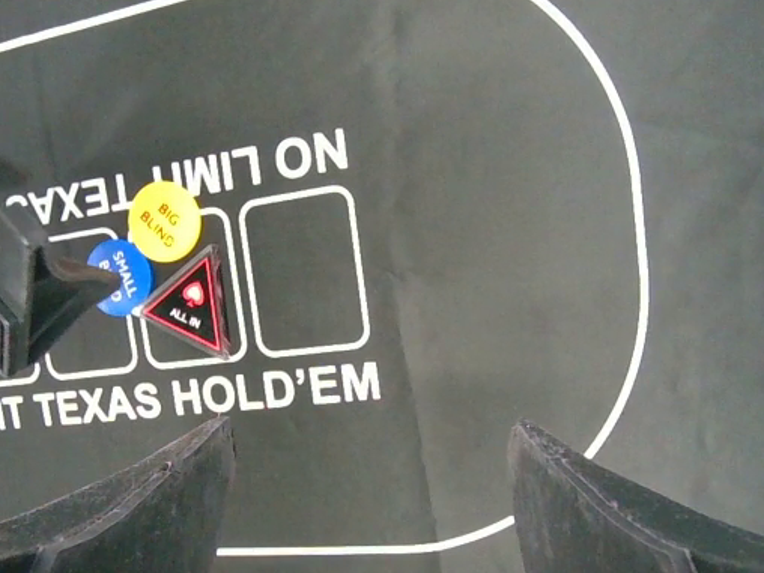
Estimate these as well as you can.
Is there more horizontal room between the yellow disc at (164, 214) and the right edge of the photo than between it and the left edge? Yes
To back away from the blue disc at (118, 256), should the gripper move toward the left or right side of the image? Right
